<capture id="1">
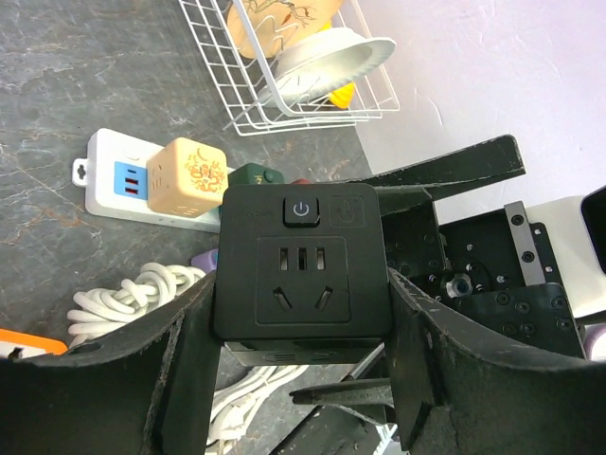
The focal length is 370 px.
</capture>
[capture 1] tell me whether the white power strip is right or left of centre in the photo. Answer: Left.
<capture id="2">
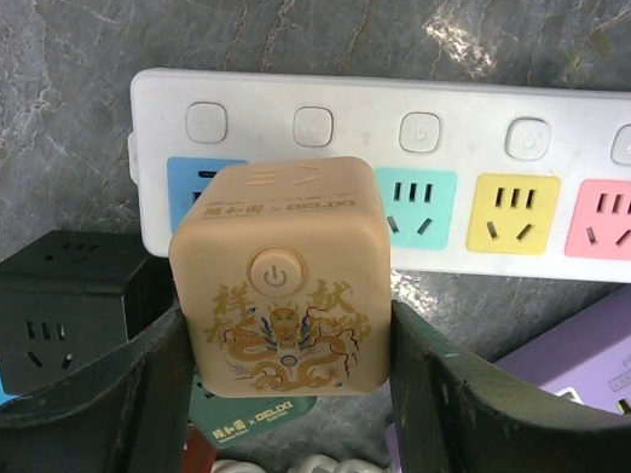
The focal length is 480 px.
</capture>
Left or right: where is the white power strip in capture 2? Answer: Right.
